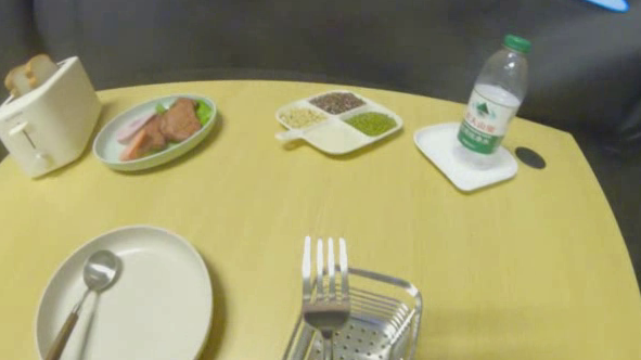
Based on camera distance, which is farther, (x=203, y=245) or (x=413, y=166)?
(x=413, y=166)

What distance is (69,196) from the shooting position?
461 millimetres

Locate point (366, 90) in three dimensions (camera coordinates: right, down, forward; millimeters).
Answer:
(86, -208, 687)

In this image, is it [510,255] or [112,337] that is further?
[510,255]

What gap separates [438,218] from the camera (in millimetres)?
411

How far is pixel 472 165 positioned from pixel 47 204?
650 millimetres

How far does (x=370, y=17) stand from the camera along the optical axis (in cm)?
63.3

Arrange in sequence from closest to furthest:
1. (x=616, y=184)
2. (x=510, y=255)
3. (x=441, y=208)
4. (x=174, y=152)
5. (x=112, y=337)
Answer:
(x=112, y=337) → (x=510, y=255) → (x=441, y=208) → (x=174, y=152) → (x=616, y=184)

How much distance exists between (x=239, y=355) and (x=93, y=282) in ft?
0.629

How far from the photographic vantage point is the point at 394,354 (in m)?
0.259

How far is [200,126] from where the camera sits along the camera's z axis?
0.544m

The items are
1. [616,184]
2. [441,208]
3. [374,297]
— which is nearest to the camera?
[374,297]

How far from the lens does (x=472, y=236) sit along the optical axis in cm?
38.9

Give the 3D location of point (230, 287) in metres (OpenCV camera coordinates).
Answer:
(-0.094, 0.122, 0.340)

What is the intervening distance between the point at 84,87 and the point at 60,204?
0.294 m

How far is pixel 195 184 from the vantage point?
18.32 inches

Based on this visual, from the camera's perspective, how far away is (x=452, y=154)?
496mm

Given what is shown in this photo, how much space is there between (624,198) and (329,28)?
75.8 cm

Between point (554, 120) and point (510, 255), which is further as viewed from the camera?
point (554, 120)

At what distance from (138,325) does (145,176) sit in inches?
10.53

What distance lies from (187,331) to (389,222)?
0.260 metres

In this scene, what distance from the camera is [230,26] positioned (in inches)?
27.88

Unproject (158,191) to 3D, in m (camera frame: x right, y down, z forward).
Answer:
(-0.220, 0.006, 0.457)
